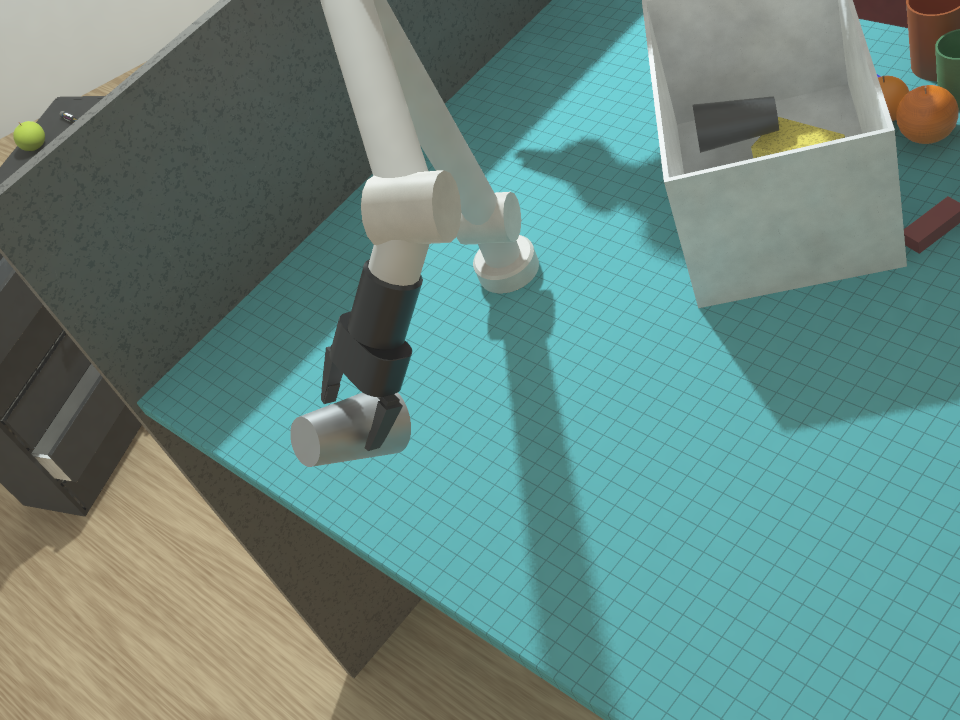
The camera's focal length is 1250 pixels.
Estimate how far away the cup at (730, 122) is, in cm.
166.2
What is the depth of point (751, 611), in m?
1.313
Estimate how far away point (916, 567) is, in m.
1.288
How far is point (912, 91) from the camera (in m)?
1.651
